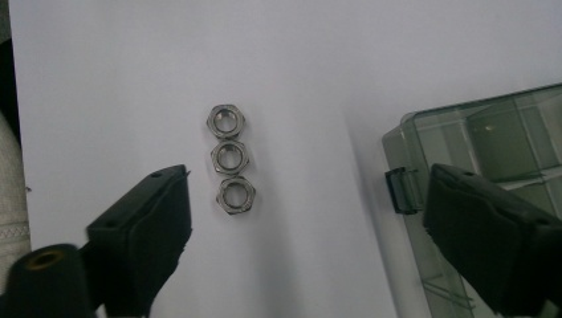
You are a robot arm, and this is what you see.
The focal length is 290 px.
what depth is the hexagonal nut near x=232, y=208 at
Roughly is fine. about 17 centimetres
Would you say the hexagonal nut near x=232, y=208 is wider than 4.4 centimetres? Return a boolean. false
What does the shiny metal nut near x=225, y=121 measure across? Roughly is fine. about 2 centimetres
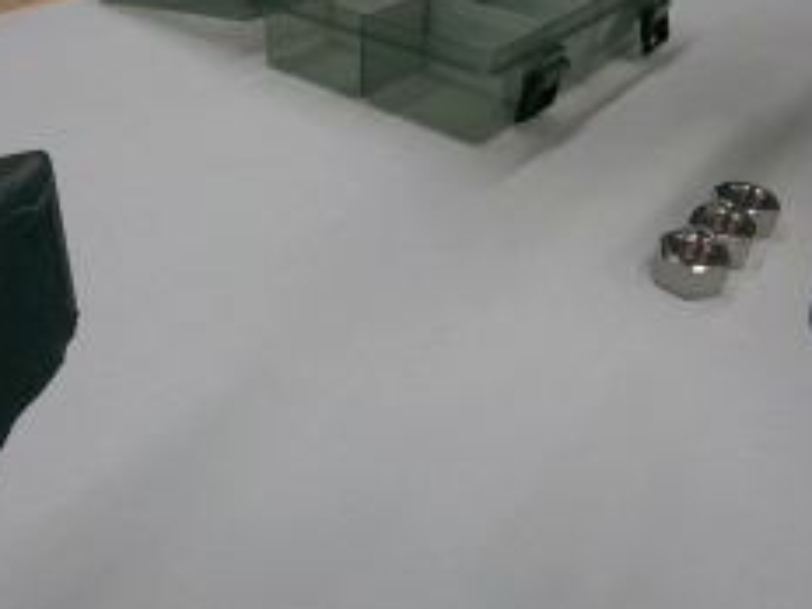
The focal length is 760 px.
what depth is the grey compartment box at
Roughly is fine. about 35 centimetres
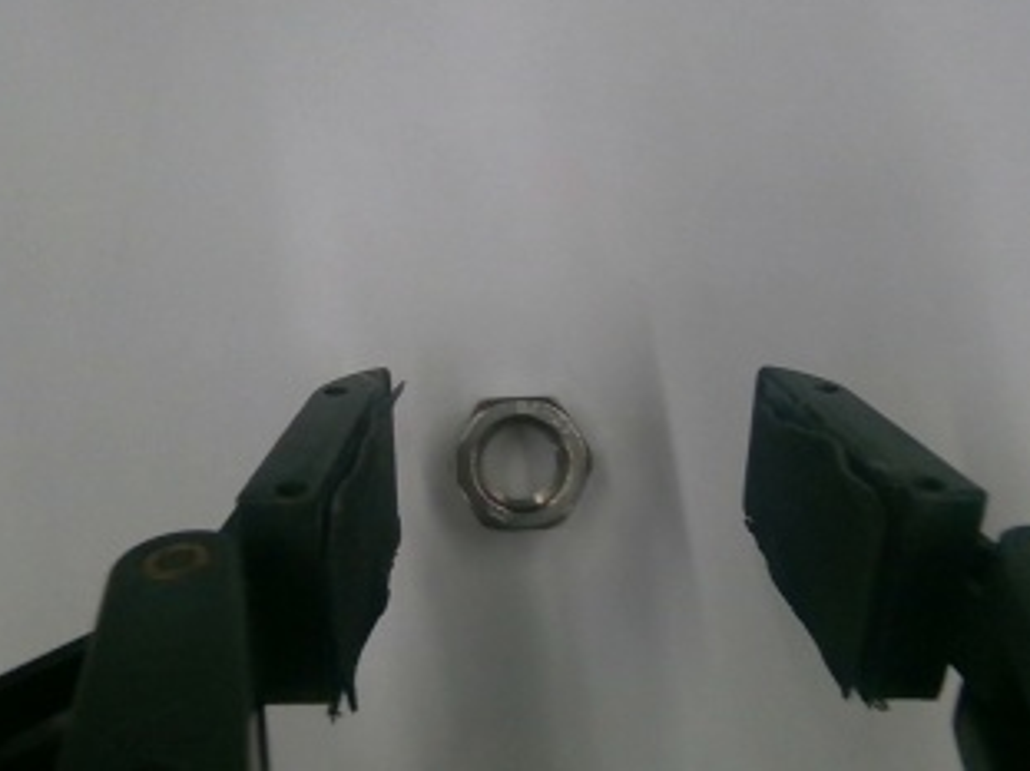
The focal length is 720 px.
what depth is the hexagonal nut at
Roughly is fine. about 11 centimetres
